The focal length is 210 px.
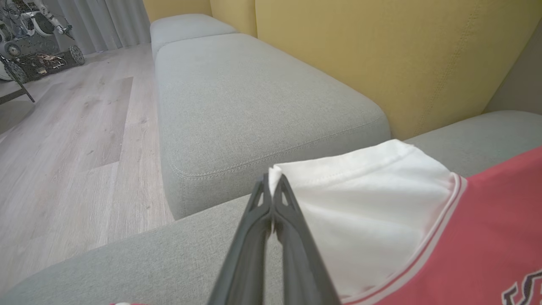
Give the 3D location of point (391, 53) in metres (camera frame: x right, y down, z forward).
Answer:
(0.301, -0.274, 0.511)

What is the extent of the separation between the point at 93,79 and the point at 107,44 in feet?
3.981

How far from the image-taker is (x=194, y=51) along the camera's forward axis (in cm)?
89.6

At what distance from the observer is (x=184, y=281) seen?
0.209 metres

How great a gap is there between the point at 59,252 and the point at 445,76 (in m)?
1.174

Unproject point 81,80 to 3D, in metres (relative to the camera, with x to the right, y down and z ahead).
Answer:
(-1.713, -0.737, 1.789)

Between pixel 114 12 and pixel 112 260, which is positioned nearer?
pixel 112 260

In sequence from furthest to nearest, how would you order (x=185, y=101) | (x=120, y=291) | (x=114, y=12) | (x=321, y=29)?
1. (x=114, y=12)
2. (x=321, y=29)
3. (x=185, y=101)
4. (x=120, y=291)

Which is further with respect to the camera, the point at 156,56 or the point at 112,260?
the point at 156,56

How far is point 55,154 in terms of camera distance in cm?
99.2

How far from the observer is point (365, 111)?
508 millimetres

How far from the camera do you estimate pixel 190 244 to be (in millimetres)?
247

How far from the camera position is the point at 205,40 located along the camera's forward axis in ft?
3.415

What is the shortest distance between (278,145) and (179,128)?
9.23 inches

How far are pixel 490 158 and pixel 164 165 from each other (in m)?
0.588

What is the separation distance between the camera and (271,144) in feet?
1.390

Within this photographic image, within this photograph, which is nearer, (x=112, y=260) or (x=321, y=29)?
(x=112, y=260)

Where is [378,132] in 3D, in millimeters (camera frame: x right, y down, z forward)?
(263, -72, 508)

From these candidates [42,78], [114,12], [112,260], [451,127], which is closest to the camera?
[112,260]

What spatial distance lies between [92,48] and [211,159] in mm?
3360

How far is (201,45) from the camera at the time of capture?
95.8cm

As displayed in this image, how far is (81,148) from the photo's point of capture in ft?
3.345

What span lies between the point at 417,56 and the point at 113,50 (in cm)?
337.6
